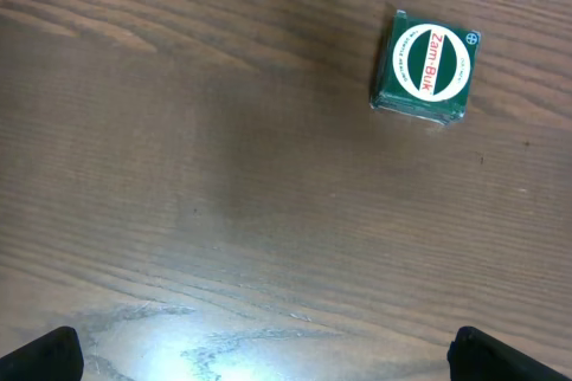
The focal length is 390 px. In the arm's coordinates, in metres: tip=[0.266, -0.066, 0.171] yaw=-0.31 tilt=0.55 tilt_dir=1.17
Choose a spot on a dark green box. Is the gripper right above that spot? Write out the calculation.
Dark green box: at (426, 69)
Spot straight below the gripper: (246, 283)
Offset right in the picture ≈ 0.123 m
Offset up in the picture ≈ 0.151 m
Picture right, in the arm's axes = (cos(yaw), sin(yaw)) = (cos(-0.31), sin(-0.31)) = (0.952, -0.305)
Picture up, in the arm's axes = (-sin(yaw), cos(yaw)) = (0.305, 0.952)
Move = offset right × picture right + offset up × picture up = 0.123 × (0.952, -0.305) + 0.151 × (0.305, 0.952) = (0.163, 0.106) m
New position = tip + move = (0.266, -0.066) + (0.163, 0.106) = (0.429, 0.040) m
Distance to move = √(0.163² + 0.106²) = 0.194 m
Lined up (within 0.02 m)? 0.194 ≥ 0.02, so no
